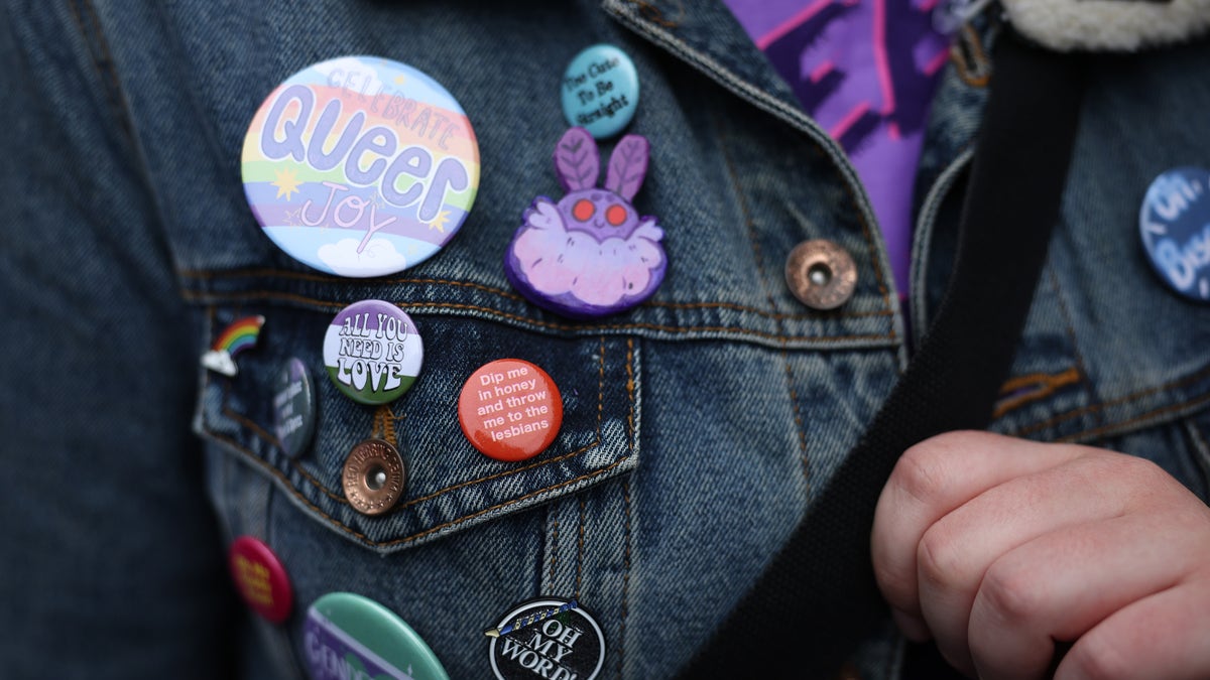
check: width of the red round pin near x=509, y=409 < 5.2 cm? Write 1 for yes and 0 for no. -> 1
check: width of the teal round pin near x=600, y=91 < 1 cm? Write 1 for yes and 0 for no. -> 0
check: width of the rainbow 'celebrate queer joy' pin near x=361, y=167 < 2 cm? Write 1 for yes and 0 for no. -> 0
How far into the scene is the rainbow 'celebrate queer joy' pin near x=361, y=167, counting from the camera? -> 20.9 cm
Any idea how far the jacket pocket near x=424, y=423 is from the rainbow 'celebrate queer joy' pin near x=361, y=167? -> 6.4 cm
